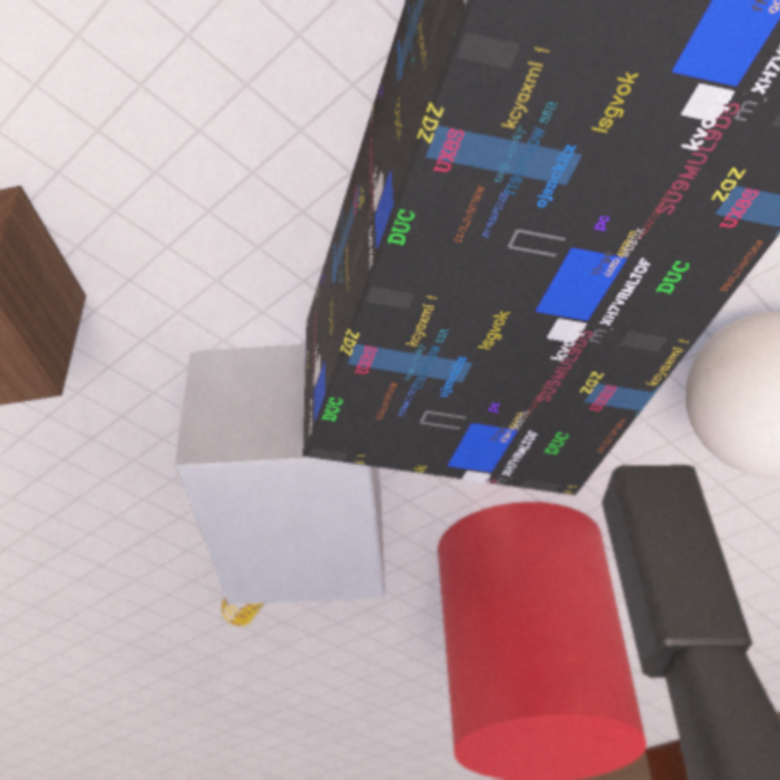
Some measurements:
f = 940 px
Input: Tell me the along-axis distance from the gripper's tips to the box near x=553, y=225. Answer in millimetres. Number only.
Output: 59
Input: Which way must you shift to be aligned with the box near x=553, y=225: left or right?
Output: right
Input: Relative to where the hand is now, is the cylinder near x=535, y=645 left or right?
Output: right
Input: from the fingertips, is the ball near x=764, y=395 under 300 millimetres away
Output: Yes.
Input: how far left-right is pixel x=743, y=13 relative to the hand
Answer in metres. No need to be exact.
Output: 0.07 to the right
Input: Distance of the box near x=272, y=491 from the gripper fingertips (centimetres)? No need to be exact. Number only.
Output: 12
